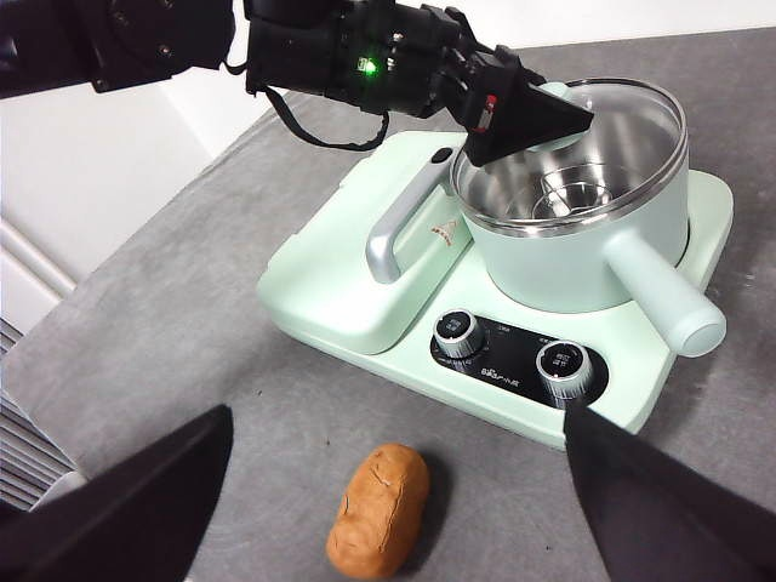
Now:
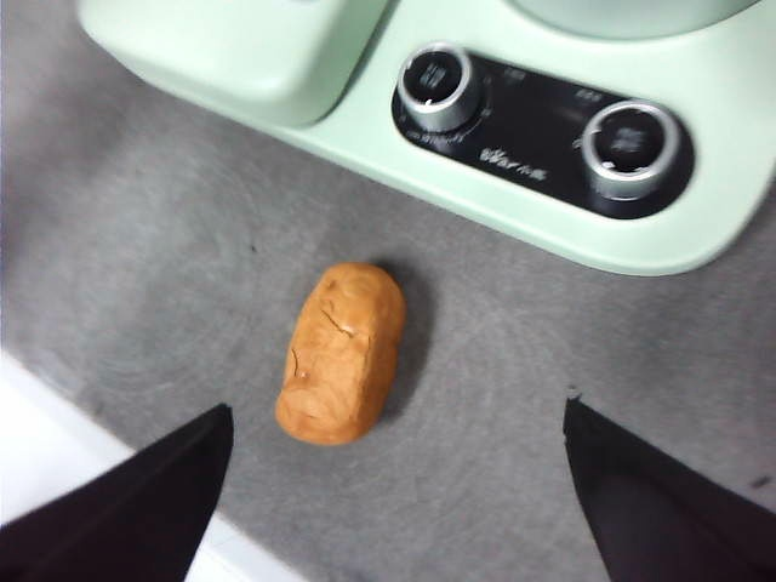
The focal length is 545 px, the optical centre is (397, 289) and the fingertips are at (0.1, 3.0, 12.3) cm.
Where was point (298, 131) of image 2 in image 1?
[372, 356]
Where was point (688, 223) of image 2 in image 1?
[609, 408]
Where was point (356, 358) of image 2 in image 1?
[389, 501]
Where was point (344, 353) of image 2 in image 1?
[381, 498]
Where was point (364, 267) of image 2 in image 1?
[403, 446]
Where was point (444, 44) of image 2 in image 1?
[462, 310]
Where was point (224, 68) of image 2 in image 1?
[333, 317]
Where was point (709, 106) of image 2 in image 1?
[614, 348]
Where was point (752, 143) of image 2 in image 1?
[641, 367]
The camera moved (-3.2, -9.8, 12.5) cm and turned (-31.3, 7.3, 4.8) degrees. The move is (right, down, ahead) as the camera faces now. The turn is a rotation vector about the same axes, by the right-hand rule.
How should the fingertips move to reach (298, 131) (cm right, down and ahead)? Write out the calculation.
Same point in image 1: (372, 356)
Lens distortion: small
Corrected for the turn = (372, 356) rotated by (31.3, -7.3, -4.8) degrees = (287, 47)
Shift in y = 47 - 131 = -84 px
Pixels from centre = 47 - 289 = -242 px
Depth = (focal length × move down - pixels from centre × move ahead) / shift = (545 × (-9.8) - (-242) × 12.5) / (-84) = (-5341 - (-3025)) / (-84) = -2316 / (-84) = 27.6 cm
Right of the camera = (x - centre x) × depth / focal length = (298 - 397) × 27.6 / 545 = -5.0 cm
Down from the camera = (y - centre y) × depth / focal length = (131 - 289) × 27.6 / 545 = -8.0 cm
From the fingertips = (right, down, depth) - fingertips = (-5.0, -8.0, 27.6) - (0.1, 3.0, 12.3) = (-5.1, -11.0, 15.3) cm
Between the fingers? no
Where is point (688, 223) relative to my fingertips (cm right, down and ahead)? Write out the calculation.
Same point in image 1: (609, 408)
Lens distortion: small
Corrected for the turn = (609, 408) rotated by (31.3, -7.3, -4.8) degrees = (534, 87)
Shift in x = 534 - 688 = -154 px
Pixels from centre = 534 - 397 = 137 px
Depth = (focal length × move right - pixels from centre × move ahead) / shift = (545 × (-3.2) - 137 × 12.5) / (-154) = (-1744 - 1712.5) / (-154) = -3456.5 / (-154) = 22.4 cm
Right of the camera ≈ 11.8 cm
Down from the camera ≈ -2.7 cm
From the fingertips = (right, down, depth) - fingertips = (11.8, -2.7, 22.4) - (0.1, 3.0, 12.3) = (11.7, -5.7, 10.1) cm
Between the fingers? no
